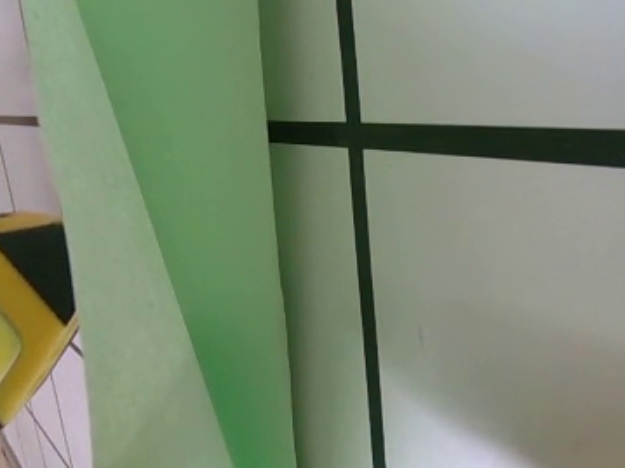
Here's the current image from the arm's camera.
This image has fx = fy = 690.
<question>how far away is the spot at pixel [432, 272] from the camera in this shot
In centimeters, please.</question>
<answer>9.9 centimeters</answer>
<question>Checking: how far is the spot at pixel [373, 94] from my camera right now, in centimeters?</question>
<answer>10.3 centimeters</answer>
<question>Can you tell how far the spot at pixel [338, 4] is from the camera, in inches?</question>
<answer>4.1 inches</answer>
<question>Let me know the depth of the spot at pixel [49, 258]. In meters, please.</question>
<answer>0.177 meters</answer>
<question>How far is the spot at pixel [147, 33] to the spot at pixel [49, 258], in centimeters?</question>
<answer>8.4 centimeters</answer>
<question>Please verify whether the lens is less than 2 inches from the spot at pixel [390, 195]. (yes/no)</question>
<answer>no</answer>
